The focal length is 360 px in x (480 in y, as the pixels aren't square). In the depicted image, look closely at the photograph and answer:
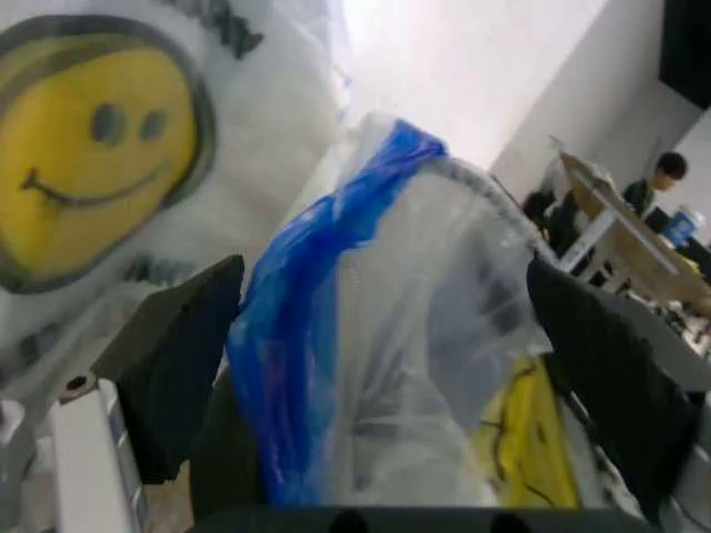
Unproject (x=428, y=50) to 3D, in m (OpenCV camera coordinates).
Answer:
(0.076, -0.165, 0.361)

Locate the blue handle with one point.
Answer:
[291,334]

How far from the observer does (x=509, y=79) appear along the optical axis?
18.45 inches

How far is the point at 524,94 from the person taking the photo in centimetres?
51.1

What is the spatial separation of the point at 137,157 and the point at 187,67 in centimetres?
5.1

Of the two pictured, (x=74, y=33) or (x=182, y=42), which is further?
(x=182, y=42)

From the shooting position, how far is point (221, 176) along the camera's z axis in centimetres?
28.6

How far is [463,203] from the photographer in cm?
20.4

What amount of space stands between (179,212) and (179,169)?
1.28 inches

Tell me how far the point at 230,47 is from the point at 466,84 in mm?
290

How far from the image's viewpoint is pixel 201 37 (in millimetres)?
219

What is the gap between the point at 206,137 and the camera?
0.862 ft

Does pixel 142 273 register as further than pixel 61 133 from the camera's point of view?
Yes

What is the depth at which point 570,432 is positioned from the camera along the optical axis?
0.714 ft

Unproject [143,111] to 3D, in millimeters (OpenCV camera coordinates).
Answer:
(-119, -67, 203)

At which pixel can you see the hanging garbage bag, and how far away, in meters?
[99, 189], 0.196 meters

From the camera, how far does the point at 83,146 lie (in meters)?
0.175

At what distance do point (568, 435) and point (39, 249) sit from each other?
11.77 inches

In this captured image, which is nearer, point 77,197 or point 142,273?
point 77,197
